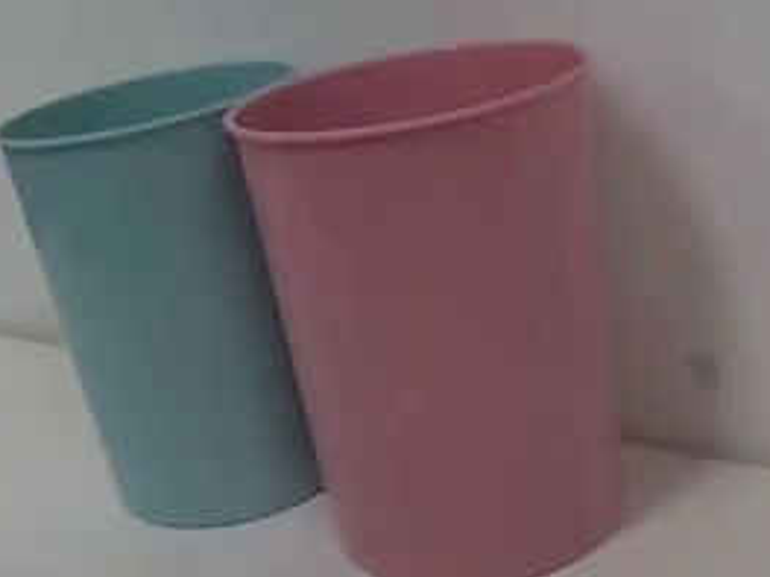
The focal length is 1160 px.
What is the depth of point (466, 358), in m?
0.486
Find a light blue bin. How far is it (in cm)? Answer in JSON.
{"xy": [168, 297], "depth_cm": 57.0}
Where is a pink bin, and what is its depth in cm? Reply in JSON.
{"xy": [446, 309], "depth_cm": 47.6}
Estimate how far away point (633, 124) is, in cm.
55.1
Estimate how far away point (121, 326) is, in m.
0.582
